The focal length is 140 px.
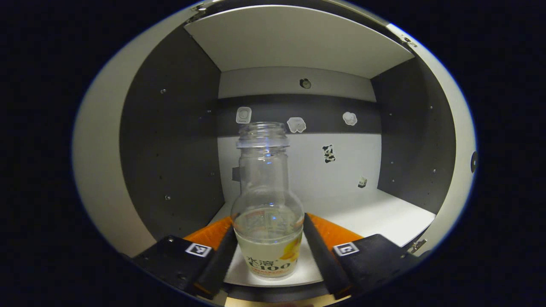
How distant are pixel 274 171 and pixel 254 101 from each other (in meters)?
0.274

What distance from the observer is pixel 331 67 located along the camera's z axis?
0.292 m

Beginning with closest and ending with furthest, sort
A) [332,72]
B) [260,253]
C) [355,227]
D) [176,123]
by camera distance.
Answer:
1. [260,253]
2. [176,123]
3. [355,227]
4. [332,72]

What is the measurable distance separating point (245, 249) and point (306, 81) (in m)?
0.404

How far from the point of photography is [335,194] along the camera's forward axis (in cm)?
34.2

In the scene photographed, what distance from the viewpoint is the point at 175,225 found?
12.9 centimetres

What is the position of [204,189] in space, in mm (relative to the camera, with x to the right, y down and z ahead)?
(-135, 77, 241)

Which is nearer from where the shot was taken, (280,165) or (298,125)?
(280,165)

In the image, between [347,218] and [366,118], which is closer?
[347,218]

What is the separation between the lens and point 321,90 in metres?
0.308

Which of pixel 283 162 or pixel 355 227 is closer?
pixel 283 162

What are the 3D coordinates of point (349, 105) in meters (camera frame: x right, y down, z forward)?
(0.213, -0.159, 0.311)

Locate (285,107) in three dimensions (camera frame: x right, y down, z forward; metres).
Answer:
(0.031, -0.134, 0.313)

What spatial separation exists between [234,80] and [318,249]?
410 millimetres

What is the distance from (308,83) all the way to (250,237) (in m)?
0.382

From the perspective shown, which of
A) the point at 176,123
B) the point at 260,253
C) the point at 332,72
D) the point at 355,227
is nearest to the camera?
the point at 260,253

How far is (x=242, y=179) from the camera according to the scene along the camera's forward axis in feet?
0.335

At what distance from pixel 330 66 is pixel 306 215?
0.420m

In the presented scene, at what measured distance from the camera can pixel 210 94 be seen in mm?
266

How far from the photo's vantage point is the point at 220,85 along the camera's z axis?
0.308 meters

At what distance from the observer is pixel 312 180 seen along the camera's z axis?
334 millimetres

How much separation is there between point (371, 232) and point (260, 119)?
367 millimetres

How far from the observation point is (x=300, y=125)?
1.039ft
